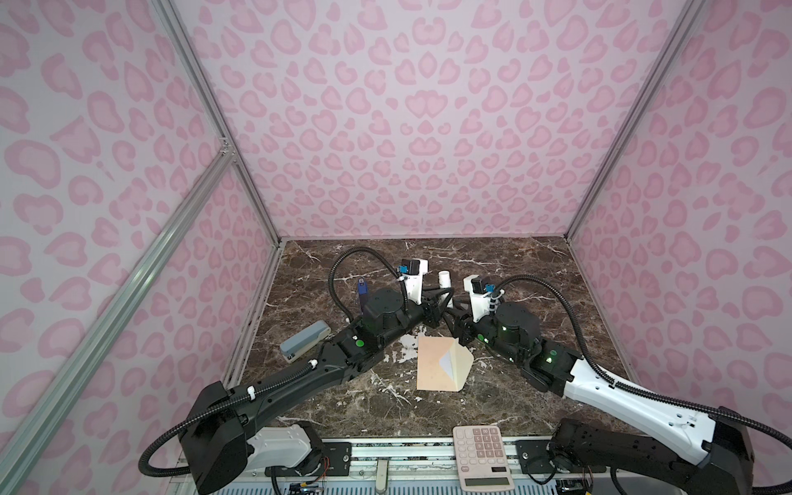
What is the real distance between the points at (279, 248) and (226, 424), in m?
0.924
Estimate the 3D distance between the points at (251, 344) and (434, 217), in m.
0.764
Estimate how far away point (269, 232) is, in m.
1.214
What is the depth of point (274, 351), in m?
0.938
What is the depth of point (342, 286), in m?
1.086
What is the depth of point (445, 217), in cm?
120.3
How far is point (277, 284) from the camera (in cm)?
109.8
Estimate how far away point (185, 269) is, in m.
0.794
